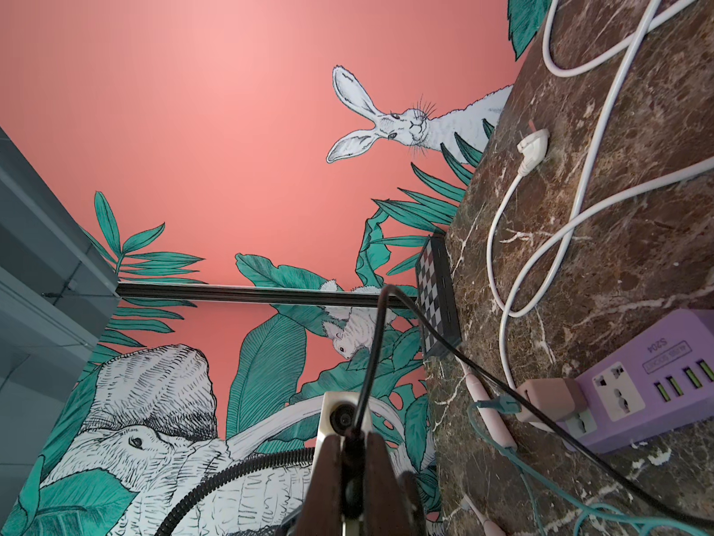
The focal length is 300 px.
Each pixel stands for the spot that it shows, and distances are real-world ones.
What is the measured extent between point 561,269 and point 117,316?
106.6cm

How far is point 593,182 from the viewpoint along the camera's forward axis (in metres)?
0.314

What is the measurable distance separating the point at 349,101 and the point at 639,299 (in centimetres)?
47.6

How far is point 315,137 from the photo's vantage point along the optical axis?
581mm

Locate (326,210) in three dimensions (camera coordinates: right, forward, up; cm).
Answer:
(-7.3, 71.1, 12.6)

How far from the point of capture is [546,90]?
1.296 feet

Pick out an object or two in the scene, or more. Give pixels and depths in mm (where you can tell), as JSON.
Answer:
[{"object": "thin black cable", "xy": [380, 324]}, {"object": "pink adapter", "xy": [549, 399], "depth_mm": 264}, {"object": "purple power strip", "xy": [656, 375], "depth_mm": 213}]

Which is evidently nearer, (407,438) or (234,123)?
(234,123)

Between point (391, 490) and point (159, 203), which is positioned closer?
point (391, 490)

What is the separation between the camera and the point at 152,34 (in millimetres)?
460

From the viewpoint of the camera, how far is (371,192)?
674 millimetres

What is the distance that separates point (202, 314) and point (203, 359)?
138 mm

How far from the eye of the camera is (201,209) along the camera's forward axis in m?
0.705

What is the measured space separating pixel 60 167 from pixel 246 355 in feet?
1.886

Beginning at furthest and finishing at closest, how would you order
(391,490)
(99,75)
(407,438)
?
(407,438) → (99,75) → (391,490)

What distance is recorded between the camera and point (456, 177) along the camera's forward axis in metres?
0.644

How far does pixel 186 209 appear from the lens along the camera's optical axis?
2.312ft

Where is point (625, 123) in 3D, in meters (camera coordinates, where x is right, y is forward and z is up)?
(0.245, 0.284, 0.123)
